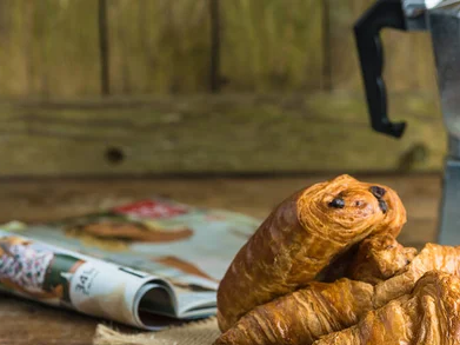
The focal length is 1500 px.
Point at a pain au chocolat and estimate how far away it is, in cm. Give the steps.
Pixel: (306, 241)
Edges: (217, 303), (386, 187)
Size in the image = sqrt((386 - 217)**2 + (303 - 187)**2) = 205 px
Physical size ~ 10.1 cm
Depth = focal length * physical size / size in the image = 1500 * 10.1 / 205 = 73.9 cm
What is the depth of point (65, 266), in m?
0.89
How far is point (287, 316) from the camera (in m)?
0.75
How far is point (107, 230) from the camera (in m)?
1.05
